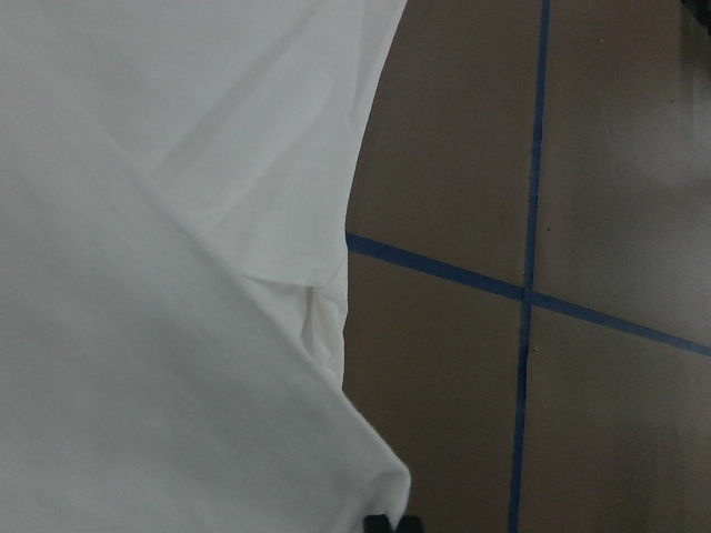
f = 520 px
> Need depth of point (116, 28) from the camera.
8.6 in
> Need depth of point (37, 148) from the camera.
7.6 in
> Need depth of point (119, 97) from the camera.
8.5 in
